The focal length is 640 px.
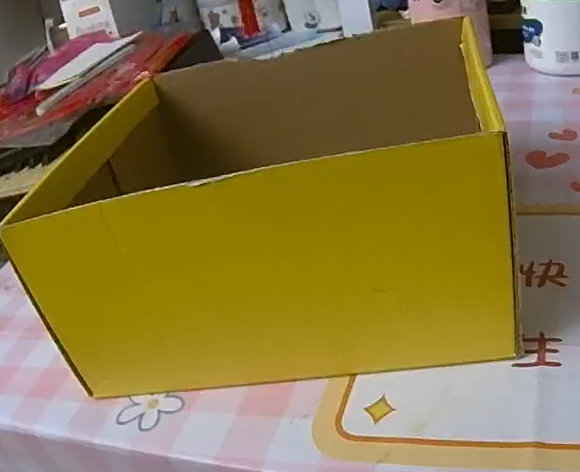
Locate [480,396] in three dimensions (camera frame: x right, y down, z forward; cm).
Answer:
(8.8, 7.4, 27.7)

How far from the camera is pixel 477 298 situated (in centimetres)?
27.7

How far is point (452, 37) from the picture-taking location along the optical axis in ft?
1.401

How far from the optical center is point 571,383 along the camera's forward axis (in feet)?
0.880

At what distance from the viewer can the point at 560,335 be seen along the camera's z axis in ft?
0.972

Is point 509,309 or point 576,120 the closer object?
point 509,309

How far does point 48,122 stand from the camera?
734 millimetres

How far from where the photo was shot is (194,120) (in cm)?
47.2

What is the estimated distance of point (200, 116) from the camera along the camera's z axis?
18.49 inches

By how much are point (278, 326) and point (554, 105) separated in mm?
384

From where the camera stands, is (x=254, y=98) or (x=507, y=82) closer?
(x=254, y=98)

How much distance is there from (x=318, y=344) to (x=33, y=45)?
47.94 inches

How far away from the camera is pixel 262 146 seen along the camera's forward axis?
1.571 feet

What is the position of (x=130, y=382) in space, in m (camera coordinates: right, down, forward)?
(-0.090, 0.077, 0.337)

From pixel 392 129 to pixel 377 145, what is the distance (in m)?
0.016

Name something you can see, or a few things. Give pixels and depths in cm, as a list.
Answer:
- white tub [565, 25]: 57.5 cm

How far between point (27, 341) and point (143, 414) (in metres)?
0.151

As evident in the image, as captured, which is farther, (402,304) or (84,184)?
(84,184)
